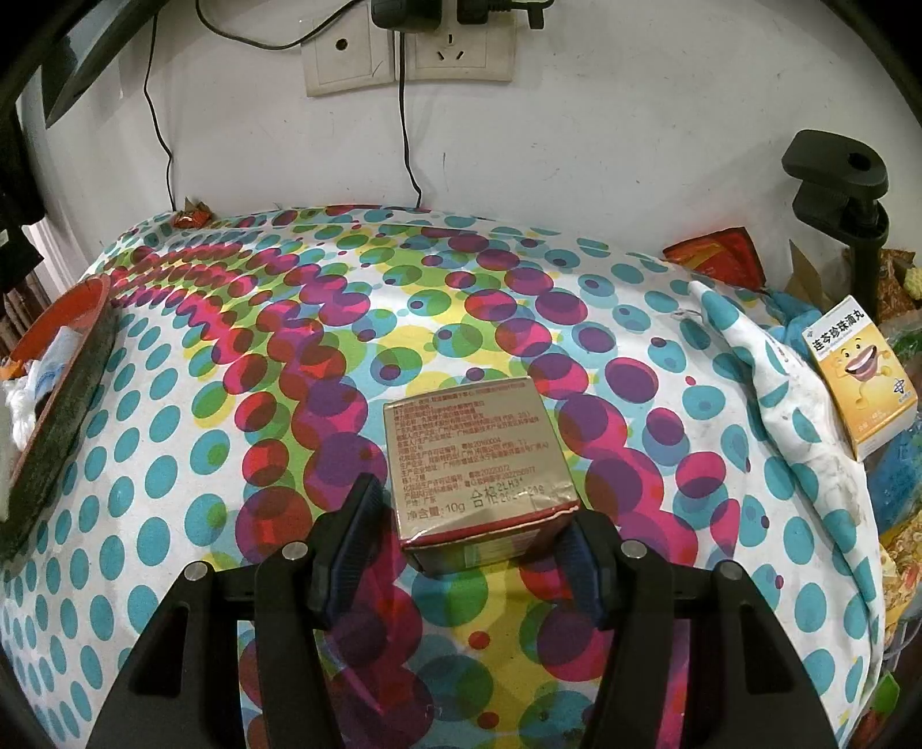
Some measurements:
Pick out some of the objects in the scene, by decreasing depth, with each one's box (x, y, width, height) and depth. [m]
- red snack packet: [172, 198, 41, 31], 0.304 m
- red snack packet: [663, 227, 103, 65], 0.193 m

